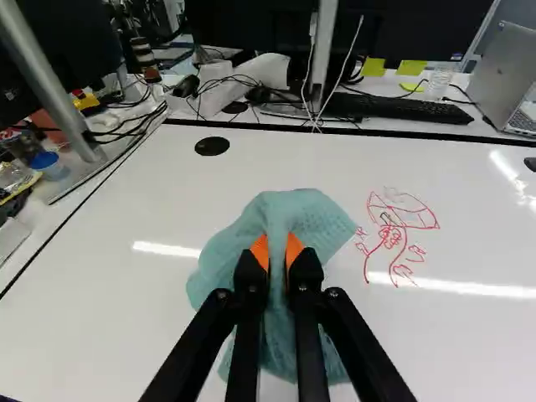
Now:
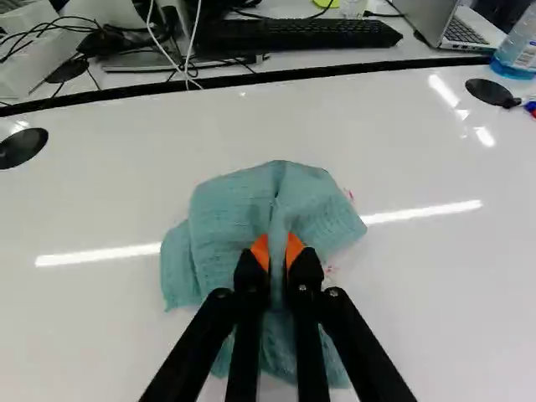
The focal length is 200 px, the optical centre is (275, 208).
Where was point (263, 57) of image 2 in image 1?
[365, 119]
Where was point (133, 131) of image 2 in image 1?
[283, 151]
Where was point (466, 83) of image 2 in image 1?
[525, 160]
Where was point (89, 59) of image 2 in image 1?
[248, 103]
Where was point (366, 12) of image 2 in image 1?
[444, 98]
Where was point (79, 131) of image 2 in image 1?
[249, 145]
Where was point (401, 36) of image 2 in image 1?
[472, 119]
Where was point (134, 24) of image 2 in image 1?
[279, 86]
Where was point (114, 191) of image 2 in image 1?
[276, 181]
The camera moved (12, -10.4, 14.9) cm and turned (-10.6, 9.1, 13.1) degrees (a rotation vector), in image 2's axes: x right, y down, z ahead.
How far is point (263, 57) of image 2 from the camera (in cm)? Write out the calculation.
Same point in image 1: (365, 119)
Lens distortion: small
Without the rotation = (365, 119) rotated by (10.6, -9.1, -13.1) degrees = (309, 60)
Disparity in x = 309 − 263 = 46 px
Pixels from centre = 309 − 275 = 34 px
Depth = (focal length × move right − pixels from centre × move ahead) / disparity = (200 × 12 − 34 × 14.9) / 46 = (2400 − 506.6) / 46 = 1893.4 / 46 = 41.2 cm
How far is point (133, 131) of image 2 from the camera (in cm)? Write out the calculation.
Same point in image 1: (283, 151)
Lens distortion: small
Without the rotation = (283, 151) rotated by (10.6, -9.1, -13.1) degrees = (232, 111)
Disparity in x = 232 − 133 = 99 px
Pixels from centre = 232 − 275 = -43 px
Depth = (focal length × move right − pixels from centre × move ahead) / disparity = (200 × 12 − (-43) × 14.9) / 99 = (2400 − (-640.7)) / 99 = 3040.7 / 99 = 30.7 cm
